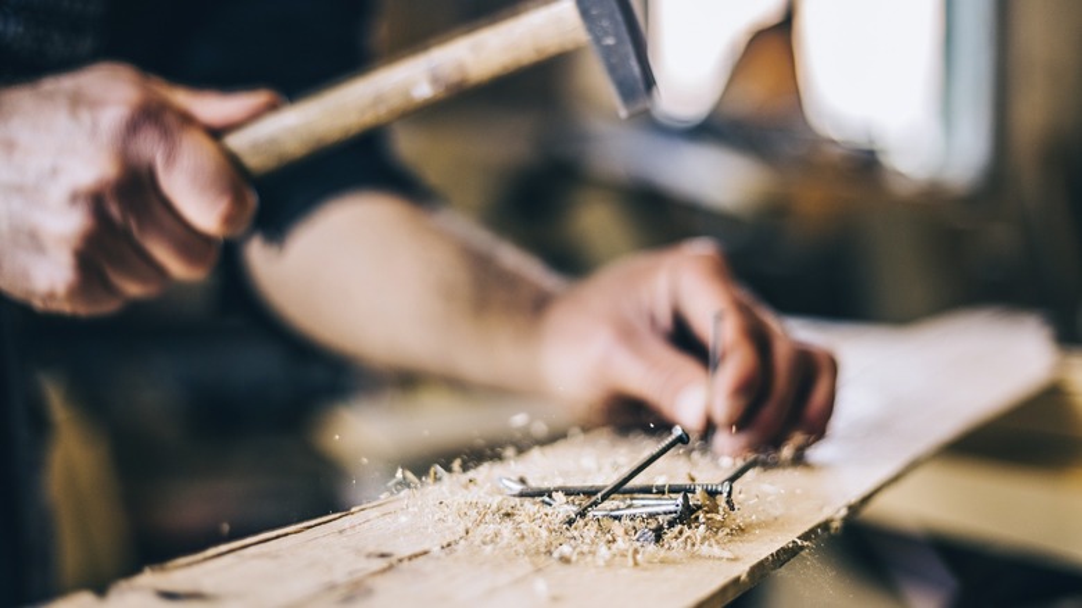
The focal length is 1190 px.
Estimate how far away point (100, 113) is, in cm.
62.4
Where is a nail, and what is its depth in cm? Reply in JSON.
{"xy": [631, 474], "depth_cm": 53.4}
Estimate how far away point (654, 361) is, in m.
0.66
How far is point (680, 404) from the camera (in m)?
0.62
